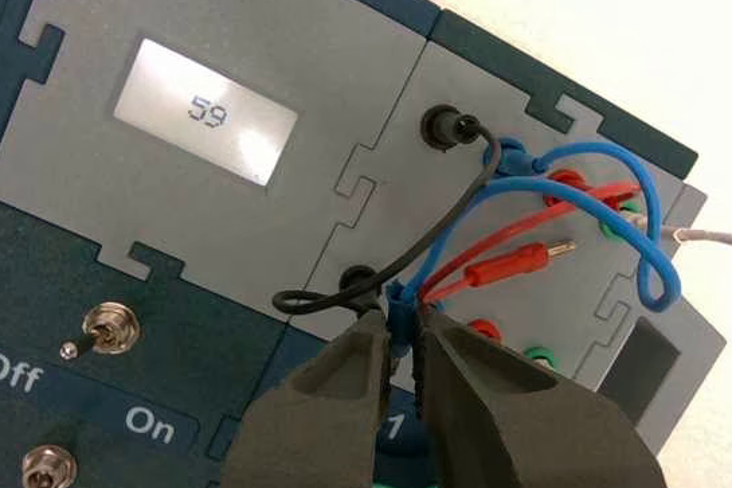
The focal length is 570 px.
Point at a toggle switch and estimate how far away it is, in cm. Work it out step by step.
Position in the image: (112, 328)
Edges: (95, 306), (101, 353)
Size in pixels = sqrt((101 - 95)**2 + (353 - 306)**2) = 47 px
Physical size ~ 1.5 cm
Depth = focal length * physical size / size in pixels = 570 * 1.5 / 47 = 18.2 cm
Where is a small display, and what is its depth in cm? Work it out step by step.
Position in the image: (183, 101)
Edges: (128, 76), (282, 149)
Size in pixels = sqrt((282 - 128)**2 + (149 - 76)**2) = 170 px
Physical size ~ 5.0 cm
Depth = focal length * physical size / size in pixels = 570 * 5.0 / 170 = 16.8 cm
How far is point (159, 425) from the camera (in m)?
0.189
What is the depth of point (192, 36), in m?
0.167
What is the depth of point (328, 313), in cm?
18.8
